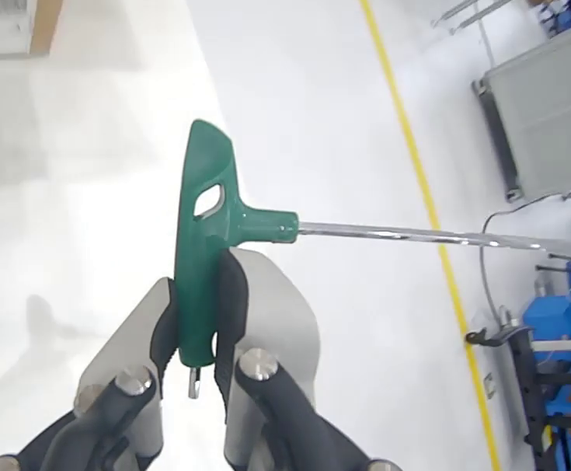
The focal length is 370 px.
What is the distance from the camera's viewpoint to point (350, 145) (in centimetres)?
181.2

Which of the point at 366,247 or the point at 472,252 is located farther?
the point at 472,252

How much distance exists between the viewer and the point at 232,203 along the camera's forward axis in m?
0.13

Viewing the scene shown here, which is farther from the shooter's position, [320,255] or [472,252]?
[472,252]

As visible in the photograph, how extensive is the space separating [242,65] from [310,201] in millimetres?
573

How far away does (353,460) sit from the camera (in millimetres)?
74

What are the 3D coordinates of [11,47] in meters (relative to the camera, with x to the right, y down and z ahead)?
(-0.223, -0.158, 0.276)

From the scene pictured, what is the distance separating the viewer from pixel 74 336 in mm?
267

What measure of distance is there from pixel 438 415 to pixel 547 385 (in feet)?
3.72

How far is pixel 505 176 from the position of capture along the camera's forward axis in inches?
119.72

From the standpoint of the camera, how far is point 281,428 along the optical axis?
0.07 metres

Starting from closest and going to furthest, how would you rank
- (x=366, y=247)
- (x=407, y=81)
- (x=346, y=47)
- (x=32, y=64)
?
(x=32, y=64)
(x=366, y=247)
(x=346, y=47)
(x=407, y=81)

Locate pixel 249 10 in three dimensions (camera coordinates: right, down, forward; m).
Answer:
(-0.151, -0.901, 1.573)

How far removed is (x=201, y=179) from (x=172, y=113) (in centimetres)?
29.9

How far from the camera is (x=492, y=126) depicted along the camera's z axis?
3064 millimetres

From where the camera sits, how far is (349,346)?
1.46 metres

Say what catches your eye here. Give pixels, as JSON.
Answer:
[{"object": "green plastic T-handle hex key", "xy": [206, 197]}]

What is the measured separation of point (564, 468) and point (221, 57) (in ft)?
9.99
